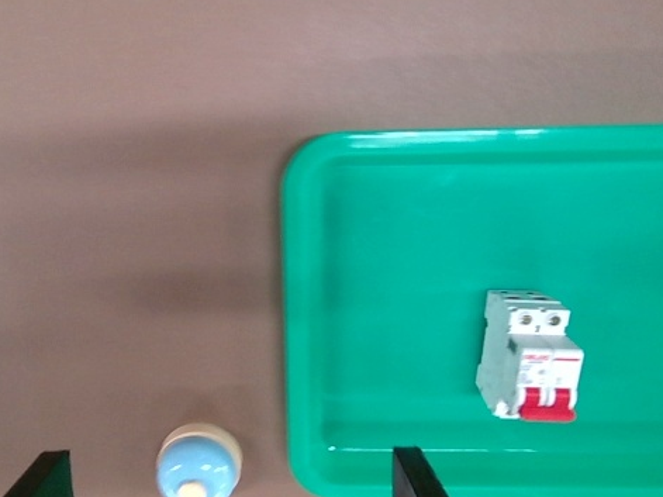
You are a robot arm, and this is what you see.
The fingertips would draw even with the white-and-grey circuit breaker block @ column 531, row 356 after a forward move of 15.9 cm.
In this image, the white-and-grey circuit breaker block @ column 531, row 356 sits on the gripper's right.
